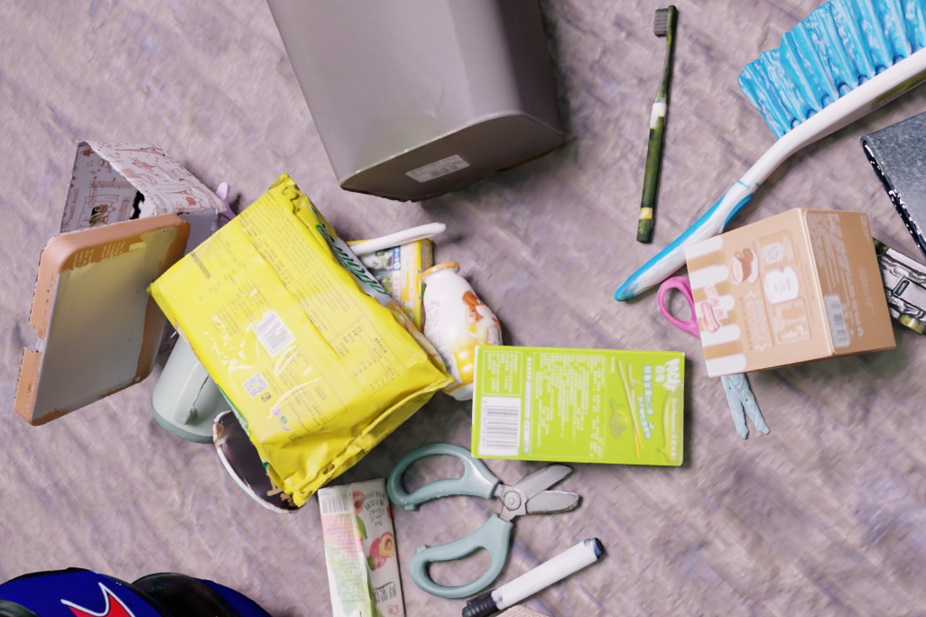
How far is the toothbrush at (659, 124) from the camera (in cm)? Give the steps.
Edges: (666, 7), (647, 244)
Physical span parallel to the image plane ≈ 18.5 cm
Span in the image = √((666 − 647)² + (244 − 7)²) = 238 px
Focal length ≈ 830 px
Depth = focal length × physical span / span in the image = 830 × 18.5 / 238 = 64.5 cm
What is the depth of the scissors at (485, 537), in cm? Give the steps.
Edges: (390, 499), (581, 499)
Physical span parallel to the image plane ≈ 15.7 cm
Span in the image = 581 − 390 = 191 px
Depth = focal length × physical span / span in the image = 830 × 15.7 / 191 = 68.2 cm
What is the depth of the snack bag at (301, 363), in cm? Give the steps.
Edges: (202, 243), (373, 447)
Physical span parallel to the image plane ≈ 20.9 cm
Span in the image = √((373 − 202)² + (447 − 243)²) = 266 px
Depth = focal length × physical span / span in the image = 830 × 20.9 / 266 = 65.2 cm
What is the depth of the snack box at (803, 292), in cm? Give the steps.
Edges: (694, 310), (881, 275)
Physical span parallel to the image plane ≈ 12.6 cm
Span in the image = √((881 − 694)² + (310 − 275)²) = 190 px
Depth = focal length × physical span / span in the image = 830 × 12.6 / 190 = 55.0 cm
